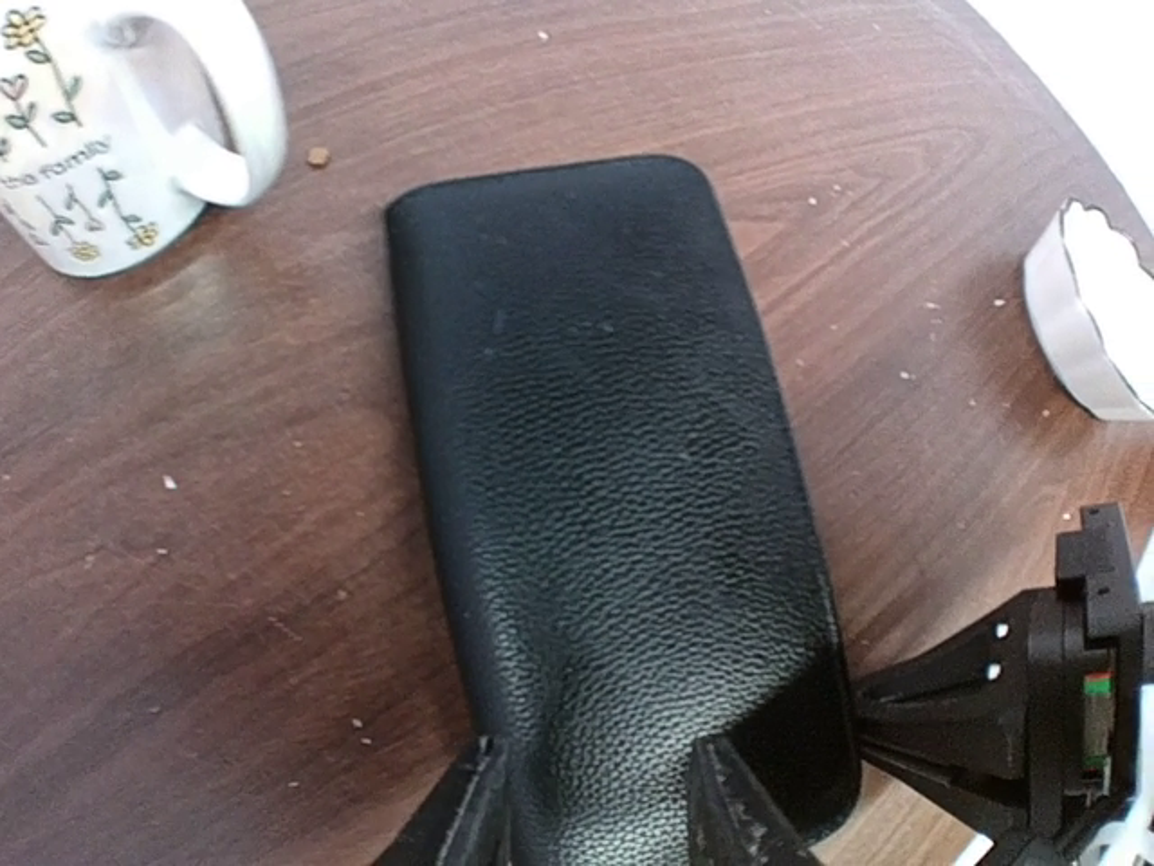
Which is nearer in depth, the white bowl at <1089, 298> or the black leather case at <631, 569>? The black leather case
